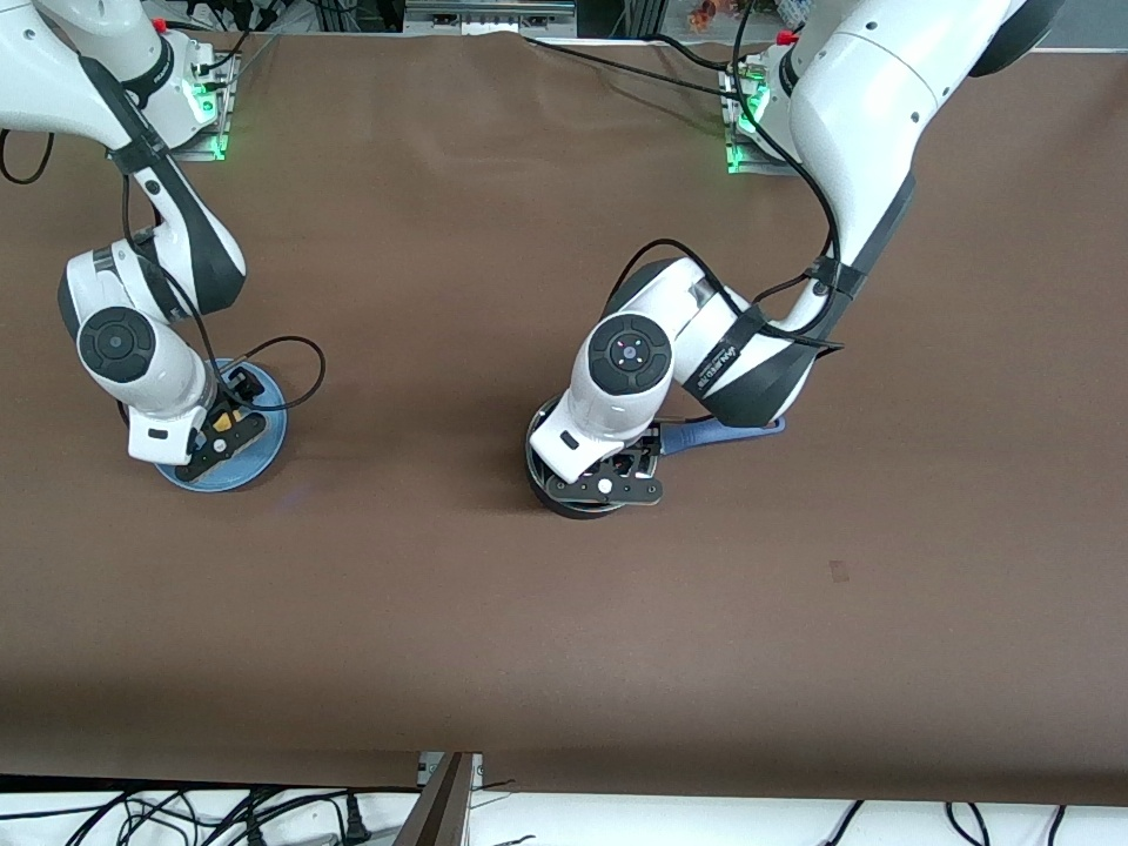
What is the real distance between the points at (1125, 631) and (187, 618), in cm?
124.8
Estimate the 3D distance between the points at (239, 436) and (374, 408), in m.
0.268
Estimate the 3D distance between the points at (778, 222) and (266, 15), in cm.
166.6
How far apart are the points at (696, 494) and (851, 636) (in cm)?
26.8
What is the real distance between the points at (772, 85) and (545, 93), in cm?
35.2
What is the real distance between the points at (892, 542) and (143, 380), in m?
0.969
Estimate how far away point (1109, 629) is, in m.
1.018
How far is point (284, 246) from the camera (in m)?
1.200
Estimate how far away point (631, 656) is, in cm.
100.5
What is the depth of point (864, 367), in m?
1.139
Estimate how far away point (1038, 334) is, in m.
1.155
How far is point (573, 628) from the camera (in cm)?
101.6
